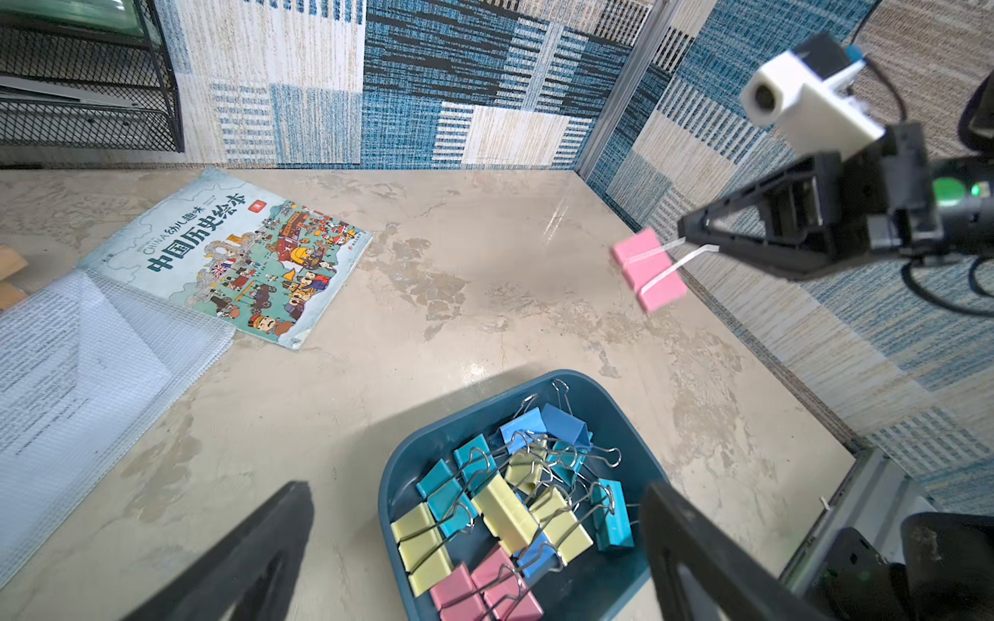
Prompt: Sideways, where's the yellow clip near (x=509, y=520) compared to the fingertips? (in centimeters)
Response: 2.2 centimeters to the right

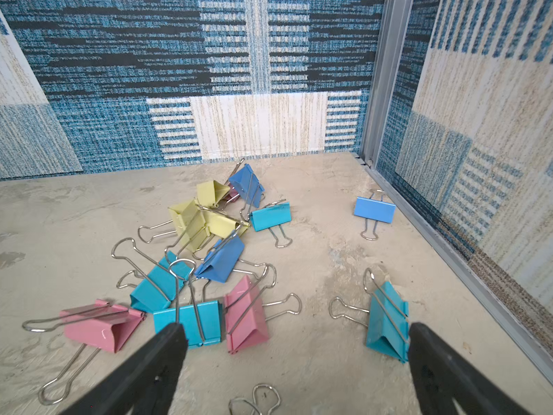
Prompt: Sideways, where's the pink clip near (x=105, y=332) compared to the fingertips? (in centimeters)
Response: 15.2 centimeters to the left

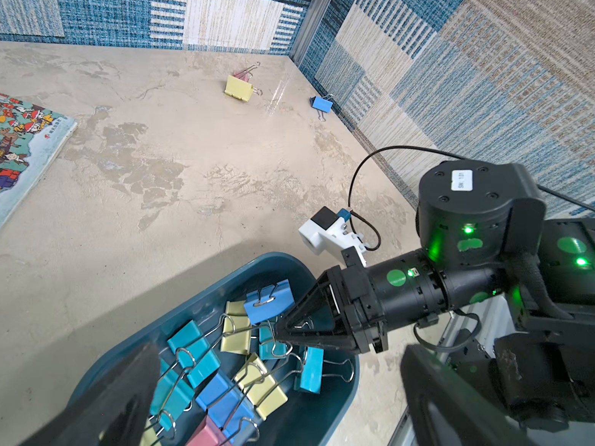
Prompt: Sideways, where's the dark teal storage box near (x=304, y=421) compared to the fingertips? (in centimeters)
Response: 2.1 centimeters to the right

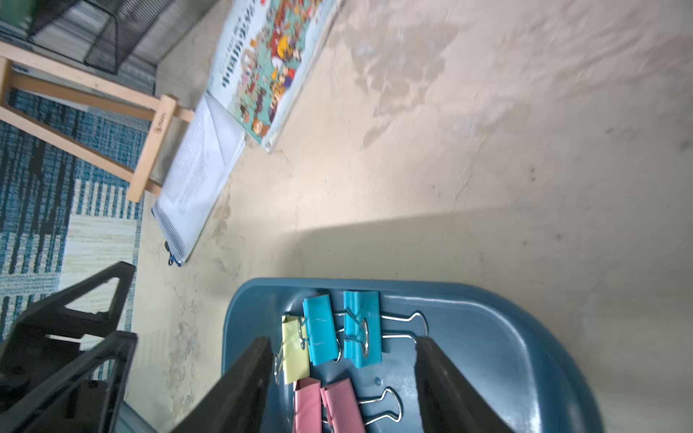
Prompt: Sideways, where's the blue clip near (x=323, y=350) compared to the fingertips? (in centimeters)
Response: 1.8 centimeters to the left

